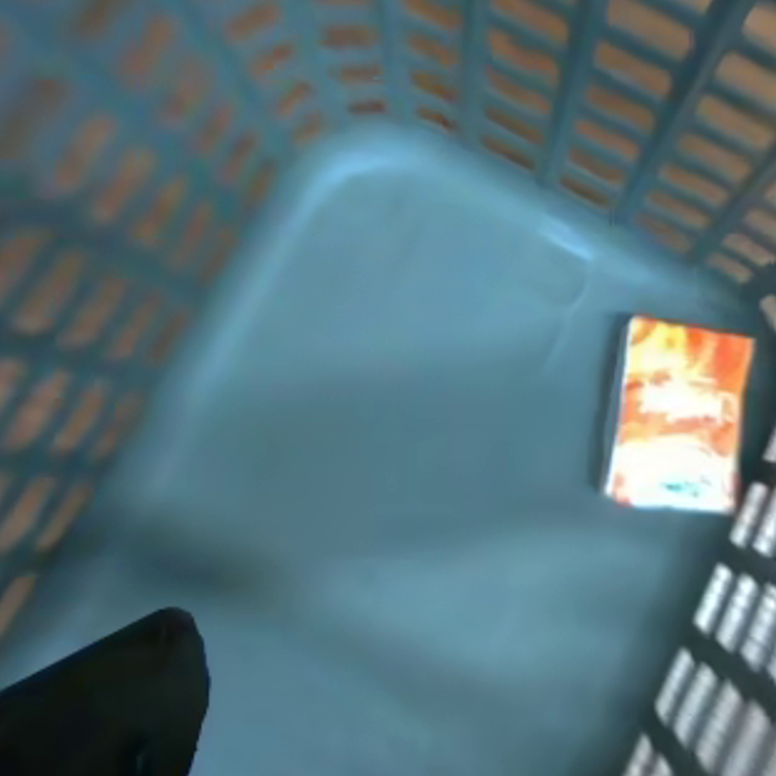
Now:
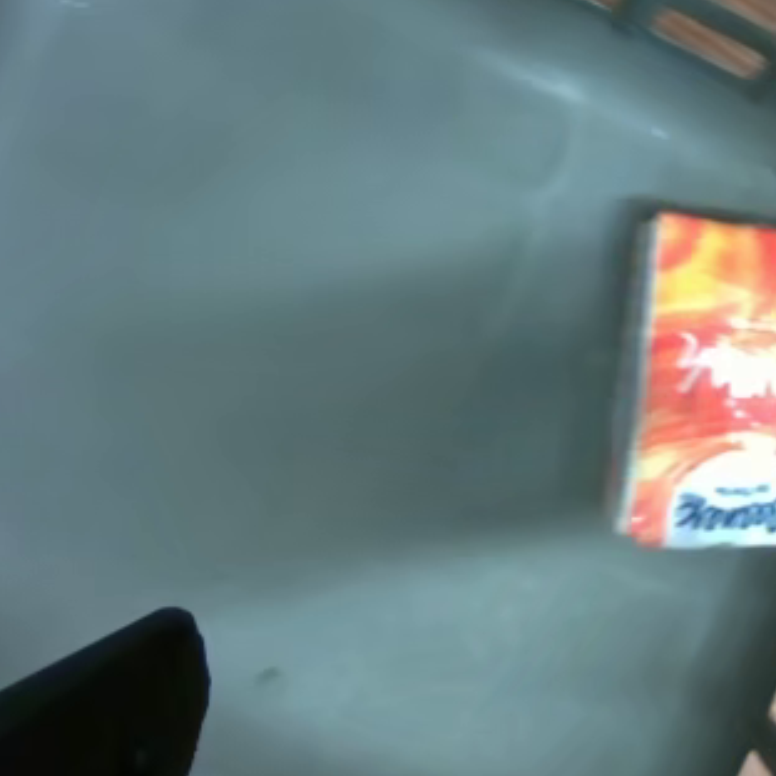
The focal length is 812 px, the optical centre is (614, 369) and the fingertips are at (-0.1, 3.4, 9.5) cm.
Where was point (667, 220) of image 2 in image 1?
[637, 319]
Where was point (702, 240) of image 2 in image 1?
[655, 329]
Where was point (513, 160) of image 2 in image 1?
[553, 290]
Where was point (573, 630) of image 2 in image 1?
[576, 569]
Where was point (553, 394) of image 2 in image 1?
[571, 420]
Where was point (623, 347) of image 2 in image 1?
[612, 395]
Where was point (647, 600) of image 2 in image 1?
[622, 552]
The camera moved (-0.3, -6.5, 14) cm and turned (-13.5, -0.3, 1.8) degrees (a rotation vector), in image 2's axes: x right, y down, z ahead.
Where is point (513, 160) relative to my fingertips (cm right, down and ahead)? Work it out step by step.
Same point in image 1: (553, 290)
Lens distortion: small
Corrected for the turn = (553, 290) rotated by (13.5, 0.3, -1.8) degrees = (548, 91)
Parallax in y = 91 - 160 = -69 px
Pixels from centre = 91 - 369 = -278 px
Depth = (focal length * move down - pixels from centre * move ahead) / parallax = (812 * (-6.5) - (-278) * 14) / (-69) = (-5278 - (-3892)) / (-69) = -1386 / (-69) = 20.1 cm
Right of the camera = (x - centre x) * depth / focal length = (513 - 614) * 20.1 / 812 = -2.5 cm
Down from the camera = (y - centre y) * depth / focal length = (160 - 369) * 20.1 / 812 = -5.2 cm
Offset = (right, down, depth) - fingertips = (-2.5, -5.2, 20.1) - (-0.1, 3.4, 9.5) = (-2.4, -8.6, 10.6) cm
Between the fingers? no
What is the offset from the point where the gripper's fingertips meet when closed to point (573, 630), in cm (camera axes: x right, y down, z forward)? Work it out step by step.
Same point in image 1: (576, 569)
Lens distortion: small
Corrected for the turn = (576, 569) rotated by (13.5, 0.3, -1.8) degrees = (584, 375)
Parallax in y = 375 - 630 = -255 px
Pixels from centre = 375 - 369 = 6 px
Depth = (focal length * move down - pixels from centre * move ahead) / parallax = (812 * (-6.5) - 6 * 14) / (-255) = (-5278 - 84) / (-255) = -5362 / (-255) = 21.0 cm
Right of the camera = (x - centre x) * depth / focal length = (573 - 614) * 21.0 / 812 = -1.1 cm
Down from the camera = (y - centre y) * depth / focal length = (630 - 369) * 21.0 / 812 = 6.8 cm
Offset = (right, down, depth) - fingertips = (-1.1, 6.8, 21.0) - (-0.1, 3.4, 9.5) = (-1.0, 3.4, 11.5) cm
Between the fingers? no
